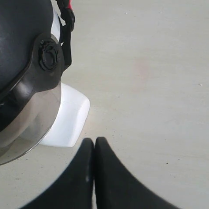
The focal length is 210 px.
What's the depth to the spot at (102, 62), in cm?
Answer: 57.5cm
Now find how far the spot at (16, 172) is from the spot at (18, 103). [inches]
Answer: 13.8in
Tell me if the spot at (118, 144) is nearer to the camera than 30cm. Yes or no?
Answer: No
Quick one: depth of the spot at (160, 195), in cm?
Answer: 43.4cm
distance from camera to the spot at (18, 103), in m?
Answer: 0.206m
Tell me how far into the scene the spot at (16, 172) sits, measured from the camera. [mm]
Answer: 497mm
